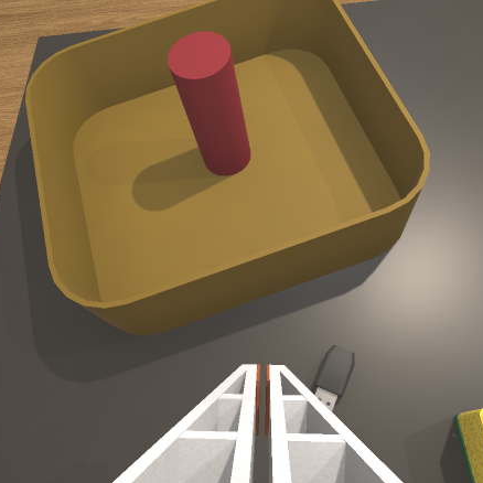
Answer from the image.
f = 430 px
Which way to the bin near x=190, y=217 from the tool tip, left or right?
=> left
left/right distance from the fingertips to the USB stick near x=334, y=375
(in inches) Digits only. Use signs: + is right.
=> 1.6
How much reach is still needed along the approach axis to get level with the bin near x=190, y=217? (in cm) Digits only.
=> 15.9
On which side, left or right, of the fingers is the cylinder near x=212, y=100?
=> left
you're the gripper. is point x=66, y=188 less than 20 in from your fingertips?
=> Yes.
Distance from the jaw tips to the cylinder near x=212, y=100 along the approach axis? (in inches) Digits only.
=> 4.3
